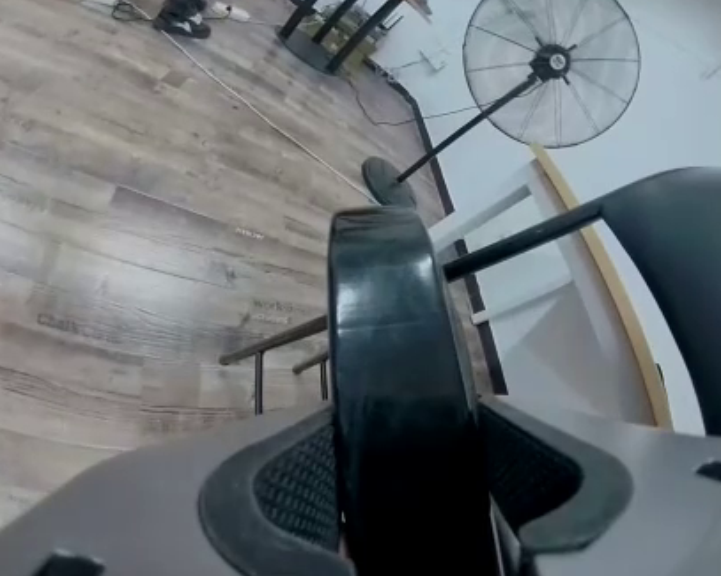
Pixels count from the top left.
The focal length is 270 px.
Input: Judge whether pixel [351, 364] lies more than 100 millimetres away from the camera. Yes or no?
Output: no
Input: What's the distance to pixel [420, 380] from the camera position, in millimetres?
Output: 82 millimetres
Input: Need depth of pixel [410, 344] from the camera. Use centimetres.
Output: 8.6 centimetres
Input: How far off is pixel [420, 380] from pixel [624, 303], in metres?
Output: 0.444 metres
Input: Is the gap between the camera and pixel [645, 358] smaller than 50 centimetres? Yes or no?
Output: yes
